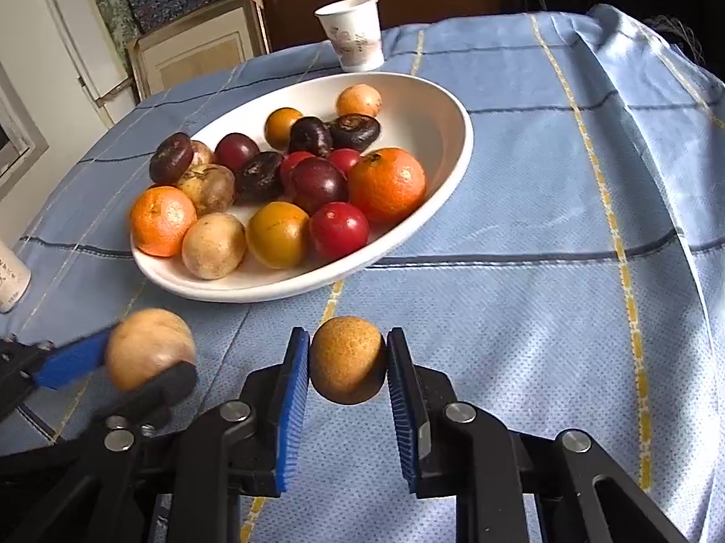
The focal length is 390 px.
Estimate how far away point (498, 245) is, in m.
0.20
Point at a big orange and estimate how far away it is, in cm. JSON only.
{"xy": [387, 185], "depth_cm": 20.2}
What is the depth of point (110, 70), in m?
1.30
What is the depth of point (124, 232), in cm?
32.8
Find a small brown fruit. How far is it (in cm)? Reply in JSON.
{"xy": [346, 359], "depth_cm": 11.1}
